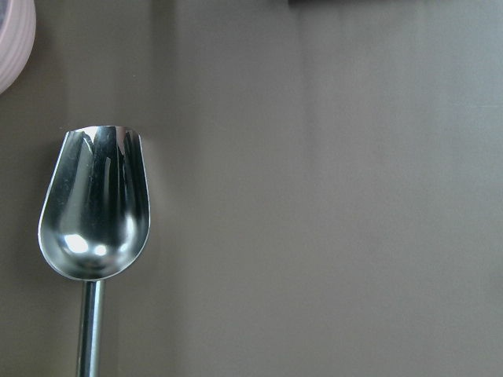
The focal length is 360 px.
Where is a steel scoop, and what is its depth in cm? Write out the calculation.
Position in the image: (93, 209)
Endpoints: (39, 237), (134, 260)
Apparent size = sqrt((134 - 39)**2 + (260 - 237)**2) = 98 px
True size ~ 8.6 cm
Depth = focal length * true size / apparent size = 360 * 8.6 / 98 = 31.6 cm
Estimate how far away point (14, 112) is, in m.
0.36
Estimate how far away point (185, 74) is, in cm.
37.2
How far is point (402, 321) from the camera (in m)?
0.38
